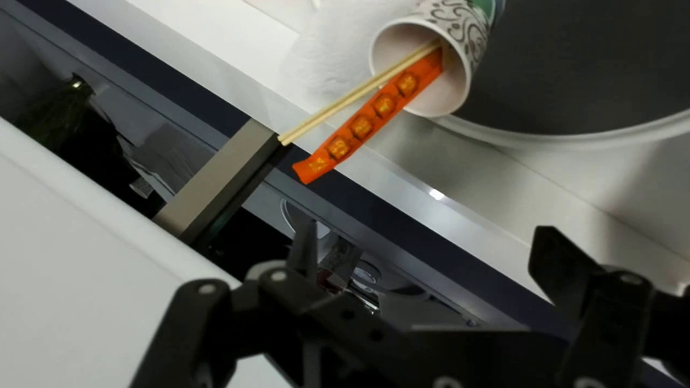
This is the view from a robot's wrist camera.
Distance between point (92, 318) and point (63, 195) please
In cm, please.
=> 14.9 cm.
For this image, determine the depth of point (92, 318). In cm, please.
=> 37.6 cm.
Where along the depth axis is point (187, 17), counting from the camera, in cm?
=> 50.5 cm.
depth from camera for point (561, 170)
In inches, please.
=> 17.1 in.
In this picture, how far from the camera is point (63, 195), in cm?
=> 43.8 cm.
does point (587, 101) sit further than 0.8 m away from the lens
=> No.
